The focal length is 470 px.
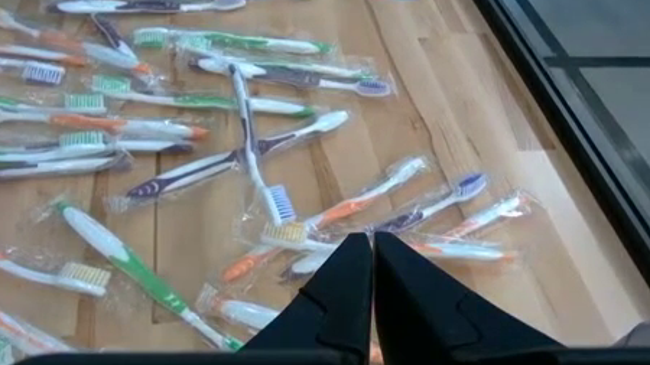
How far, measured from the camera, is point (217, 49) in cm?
44.4

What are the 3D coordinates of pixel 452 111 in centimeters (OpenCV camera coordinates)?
(12.0, -6.7, 44.0)

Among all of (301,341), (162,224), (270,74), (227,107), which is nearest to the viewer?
(301,341)

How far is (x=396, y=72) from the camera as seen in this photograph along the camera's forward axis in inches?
18.23

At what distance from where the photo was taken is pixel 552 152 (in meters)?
0.42

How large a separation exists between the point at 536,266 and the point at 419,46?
0.845 ft

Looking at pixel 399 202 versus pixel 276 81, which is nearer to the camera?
pixel 399 202

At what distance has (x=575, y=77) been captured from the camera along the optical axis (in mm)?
1898

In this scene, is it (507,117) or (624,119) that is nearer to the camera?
(507,117)

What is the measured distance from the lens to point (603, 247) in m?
0.37

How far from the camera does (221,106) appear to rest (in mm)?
401

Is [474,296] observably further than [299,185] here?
No

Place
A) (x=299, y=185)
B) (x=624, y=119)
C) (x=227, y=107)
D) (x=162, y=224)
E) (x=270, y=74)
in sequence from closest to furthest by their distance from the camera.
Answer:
(x=162, y=224), (x=299, y=185), (x=227, y=107), (x=270, y=74), (x=624, y=119)

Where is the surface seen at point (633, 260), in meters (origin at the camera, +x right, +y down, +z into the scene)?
(0.244, 0.062, 0.364)

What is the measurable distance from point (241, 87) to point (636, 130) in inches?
72.80

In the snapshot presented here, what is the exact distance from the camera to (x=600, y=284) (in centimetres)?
34.7

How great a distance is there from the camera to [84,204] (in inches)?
13.09

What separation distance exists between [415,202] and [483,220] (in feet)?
0.18

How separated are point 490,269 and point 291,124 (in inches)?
7.78

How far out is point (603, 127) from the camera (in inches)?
68.38

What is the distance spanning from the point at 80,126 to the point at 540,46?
2.06 m

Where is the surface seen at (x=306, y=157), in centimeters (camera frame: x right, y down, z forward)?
(-1.4, -2.0, 38.4)

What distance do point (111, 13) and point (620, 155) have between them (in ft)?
5.77
